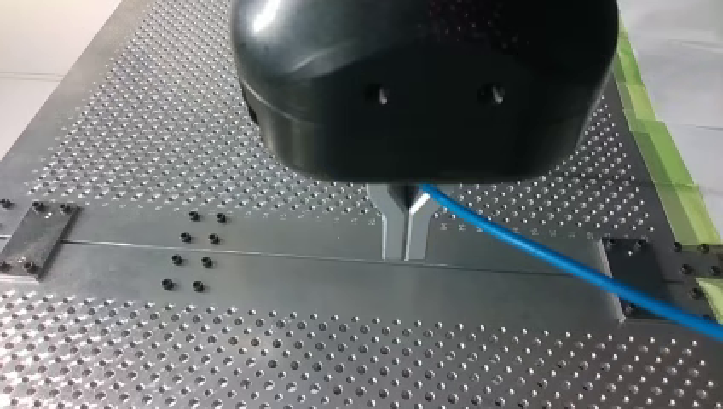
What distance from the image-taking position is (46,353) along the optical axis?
0.467 meters

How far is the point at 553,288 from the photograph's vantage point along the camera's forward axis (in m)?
0.524

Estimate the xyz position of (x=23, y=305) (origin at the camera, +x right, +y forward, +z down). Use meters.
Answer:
(-0.330, 0.498, 0.082)

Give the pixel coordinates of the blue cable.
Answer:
(546, 256)

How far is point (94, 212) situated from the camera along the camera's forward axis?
22.72 inches

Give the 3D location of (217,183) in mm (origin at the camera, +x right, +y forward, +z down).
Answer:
(-177, 611, -44)

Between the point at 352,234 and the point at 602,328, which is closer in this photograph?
the point at 602,328

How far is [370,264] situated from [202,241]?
183 mm

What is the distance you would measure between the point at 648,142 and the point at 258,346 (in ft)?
1.802

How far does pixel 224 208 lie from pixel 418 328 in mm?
258

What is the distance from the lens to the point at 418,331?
48.9cm

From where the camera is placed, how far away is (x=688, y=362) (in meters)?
0.475

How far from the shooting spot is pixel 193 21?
0.842m

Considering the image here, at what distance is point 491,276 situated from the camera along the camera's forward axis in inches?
20.92

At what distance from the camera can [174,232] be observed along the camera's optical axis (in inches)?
22.05

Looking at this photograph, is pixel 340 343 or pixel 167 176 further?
pixel 167 176

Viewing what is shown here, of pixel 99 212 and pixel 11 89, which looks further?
pixel 11 89

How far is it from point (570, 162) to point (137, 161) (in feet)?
1.748
